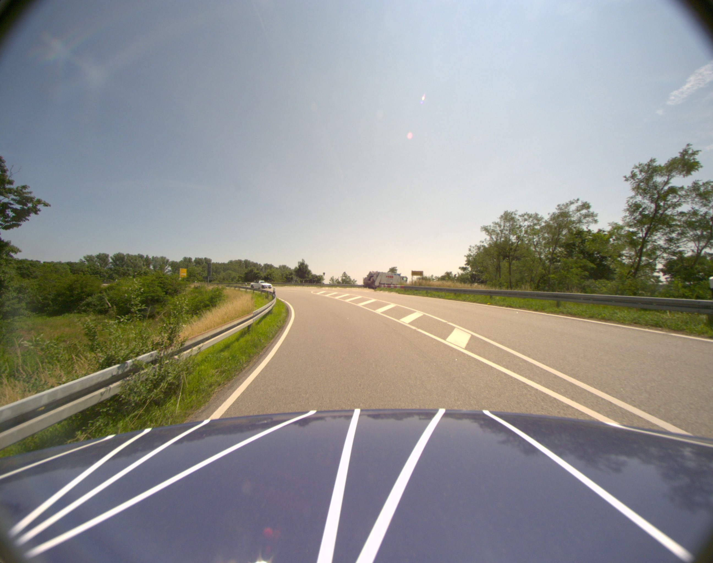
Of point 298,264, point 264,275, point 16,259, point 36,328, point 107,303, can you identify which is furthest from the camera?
point 264,275

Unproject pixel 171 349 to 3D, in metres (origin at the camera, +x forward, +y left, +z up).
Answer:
(3.60, 2.68, -0.94)

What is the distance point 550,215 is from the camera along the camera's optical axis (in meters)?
16.7

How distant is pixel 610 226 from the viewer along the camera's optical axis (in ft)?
43.7

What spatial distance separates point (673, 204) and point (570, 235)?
518cm

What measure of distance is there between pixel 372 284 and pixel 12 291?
4343cm

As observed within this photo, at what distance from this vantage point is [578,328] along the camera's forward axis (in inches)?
285

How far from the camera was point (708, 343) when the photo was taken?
5.22m

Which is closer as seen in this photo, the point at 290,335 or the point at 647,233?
the point at 290,335

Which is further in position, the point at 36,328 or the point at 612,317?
the point at 36,328

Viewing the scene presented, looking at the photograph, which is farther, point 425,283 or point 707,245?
point 425,283

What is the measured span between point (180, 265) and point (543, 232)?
76417 millimetres

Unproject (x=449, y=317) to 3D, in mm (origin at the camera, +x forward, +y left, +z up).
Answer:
(10378, -3812, -1362)

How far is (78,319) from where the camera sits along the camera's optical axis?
34900 millimetres

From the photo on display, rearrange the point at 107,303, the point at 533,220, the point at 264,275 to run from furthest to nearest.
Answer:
1. the point at 264,275
2. the point at 107,303
3. the point at 533,220

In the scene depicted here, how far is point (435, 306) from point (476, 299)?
2.66 m

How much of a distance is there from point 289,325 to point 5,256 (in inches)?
1354

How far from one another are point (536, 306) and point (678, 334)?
4.66m

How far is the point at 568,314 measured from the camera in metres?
8.78

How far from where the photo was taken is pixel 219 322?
933cm

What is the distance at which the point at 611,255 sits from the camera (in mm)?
14952

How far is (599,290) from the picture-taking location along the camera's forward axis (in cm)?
1298

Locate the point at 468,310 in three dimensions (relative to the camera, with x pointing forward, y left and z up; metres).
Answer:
(11.99, -5.30, -1.26)
